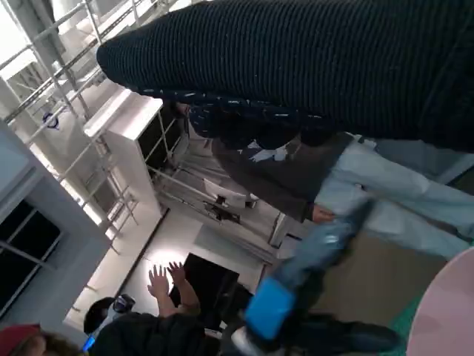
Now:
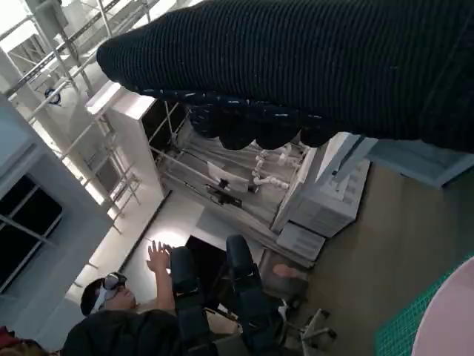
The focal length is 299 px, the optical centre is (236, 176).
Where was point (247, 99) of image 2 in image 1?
on the gripper
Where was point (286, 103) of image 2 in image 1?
on the gripper
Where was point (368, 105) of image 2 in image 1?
on the gripper
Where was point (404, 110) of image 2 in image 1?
on the gripper
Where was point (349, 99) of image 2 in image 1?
on the gripper
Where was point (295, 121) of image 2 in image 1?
on the gripper
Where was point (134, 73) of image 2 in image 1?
on the gripper
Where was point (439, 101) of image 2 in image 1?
on the gripper
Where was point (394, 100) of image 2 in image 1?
on the gripper
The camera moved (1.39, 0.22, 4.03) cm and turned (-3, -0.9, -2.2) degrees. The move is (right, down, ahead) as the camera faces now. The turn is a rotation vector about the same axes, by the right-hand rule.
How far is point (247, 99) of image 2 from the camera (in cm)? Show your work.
In image 1: it moves with the camera, so can't triangulate
Estimated depth: about 7.7 cm
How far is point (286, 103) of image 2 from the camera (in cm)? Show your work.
In image 1: it moves with the camera, so can't triangulate
Estimated depth: about 7.4 cm
